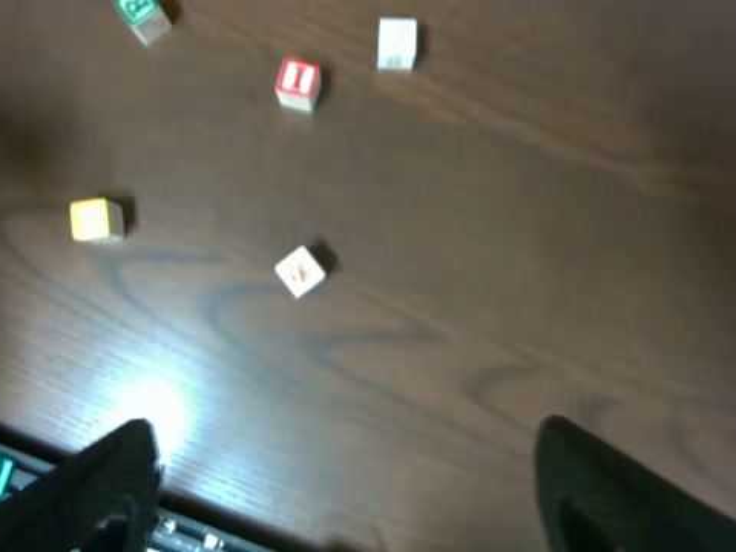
Prompt: In three-dimensional space, how far apart are the spot at (546, 23) and the spot at (442, 342)? Roughly is fine.
Response: 297 mm

Prompt: Is the spot at (353, 111) less than 240 mm away from where the picture was taken? Reply YES or NO.
Response: NO

Prompt: Find the depth of the spot at (546, 23). Roughly is fine.
Response: 447 mm

Prompt: What is the direct line distance between the spot at (558, 190) and the spot at (600, 207)? Roughly is fine.
Response: 38 mm

Prompt: What is the distance between the camera and the spot at (442, 342)? Roughly is fine.
Response: 427 mm

Prompt: How far do you reckon the spot at (353, 111) is from the spot at (298, 250)? Roughly is fine.
Response: 137 mm

Prompt: The spot at (345, 62) is less than 300 mm from camera, true? Reply YES or NO.
Response: NO

Prompt: Given 900 mm, is the spot at (298, 250) nearer the camera than that? Reply YES or NO.
Response: YES

